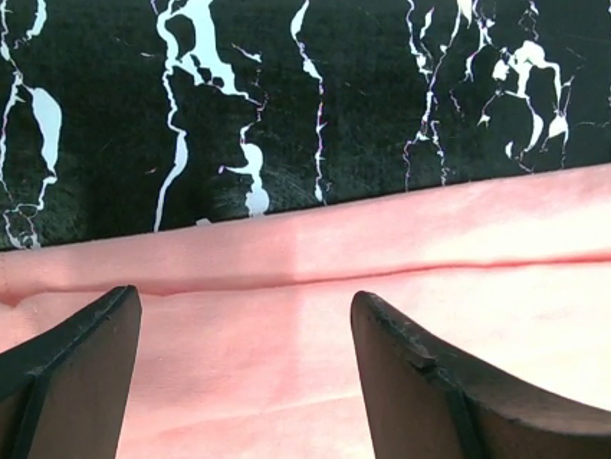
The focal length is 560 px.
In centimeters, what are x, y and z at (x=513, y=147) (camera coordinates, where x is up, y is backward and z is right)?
(3.2, -22.8, 8.1)

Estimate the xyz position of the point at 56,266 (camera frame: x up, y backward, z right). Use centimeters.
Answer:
(-1.2, -17.6, -8.1)

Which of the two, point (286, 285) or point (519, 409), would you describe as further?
point (286, 285)

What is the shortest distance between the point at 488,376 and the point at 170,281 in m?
0.123

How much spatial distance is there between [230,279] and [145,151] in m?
0.053

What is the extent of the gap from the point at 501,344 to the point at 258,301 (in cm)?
9.8

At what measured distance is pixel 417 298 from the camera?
8.46 inches

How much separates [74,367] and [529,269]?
0.616 ft

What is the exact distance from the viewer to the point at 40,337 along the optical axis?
0.100 m

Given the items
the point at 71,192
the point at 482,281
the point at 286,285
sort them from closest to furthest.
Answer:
the point at 71,192, the point at 286,285, the point at 482,281

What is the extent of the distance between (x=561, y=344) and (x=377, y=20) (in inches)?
5.75

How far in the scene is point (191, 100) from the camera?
190 mm

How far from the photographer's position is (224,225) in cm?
19.4

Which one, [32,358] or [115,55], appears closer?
[32,358]

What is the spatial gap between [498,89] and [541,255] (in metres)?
0.068

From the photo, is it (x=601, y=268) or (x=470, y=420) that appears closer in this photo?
(x=470, y=420)

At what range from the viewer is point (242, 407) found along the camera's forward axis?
19.9cm

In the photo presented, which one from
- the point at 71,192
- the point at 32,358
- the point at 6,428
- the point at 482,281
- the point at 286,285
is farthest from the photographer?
the point at 482,281

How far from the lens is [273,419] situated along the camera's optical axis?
203 millimetres

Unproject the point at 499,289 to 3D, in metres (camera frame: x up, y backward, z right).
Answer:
(-0.024, -0.226, 0.075)

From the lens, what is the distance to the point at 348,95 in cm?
20.7

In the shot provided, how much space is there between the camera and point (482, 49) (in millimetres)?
222

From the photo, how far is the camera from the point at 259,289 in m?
0.198
